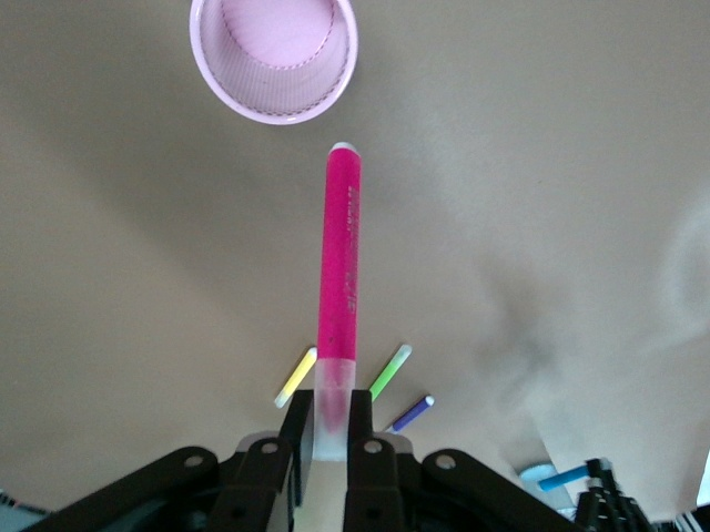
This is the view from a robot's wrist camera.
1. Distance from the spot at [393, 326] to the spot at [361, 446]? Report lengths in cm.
43.6 cm
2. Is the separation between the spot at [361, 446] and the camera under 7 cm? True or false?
false
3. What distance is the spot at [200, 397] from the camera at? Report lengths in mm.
602 mm
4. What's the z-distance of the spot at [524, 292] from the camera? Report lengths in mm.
540 mm
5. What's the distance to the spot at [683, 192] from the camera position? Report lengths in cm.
46.3 cm
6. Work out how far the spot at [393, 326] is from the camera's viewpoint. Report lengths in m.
0.554 m
